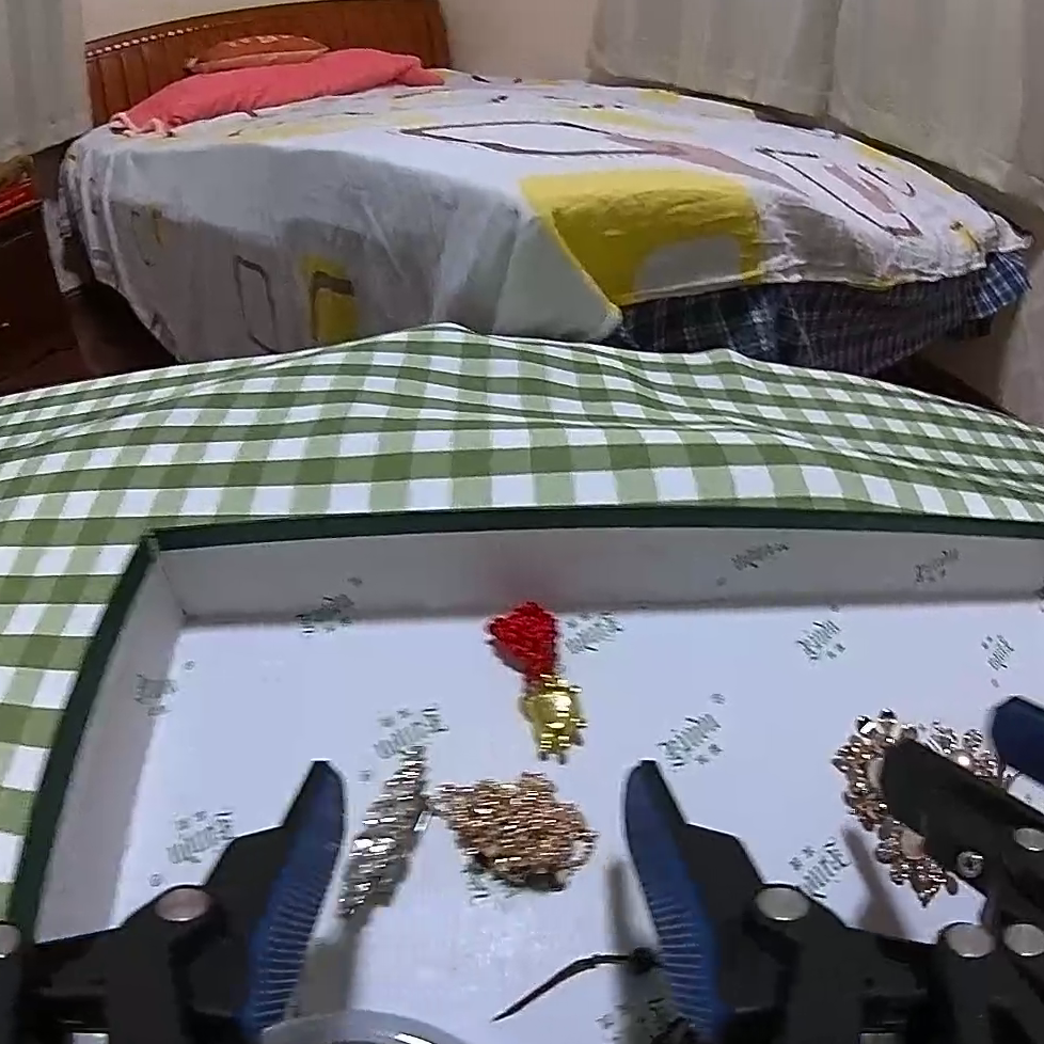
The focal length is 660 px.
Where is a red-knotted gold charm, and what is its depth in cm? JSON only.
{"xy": [539, 673], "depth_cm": 17.3}
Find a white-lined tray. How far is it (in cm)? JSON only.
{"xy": [380, 567], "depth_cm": 17.9}
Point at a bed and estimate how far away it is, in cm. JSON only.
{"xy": [486, 204], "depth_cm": 32.8}
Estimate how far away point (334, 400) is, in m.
0.271
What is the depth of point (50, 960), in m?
0.066
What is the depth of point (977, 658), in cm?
17.7
